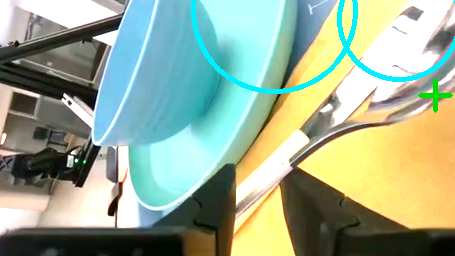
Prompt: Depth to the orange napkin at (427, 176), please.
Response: 8.7 cm

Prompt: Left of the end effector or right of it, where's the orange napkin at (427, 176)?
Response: right

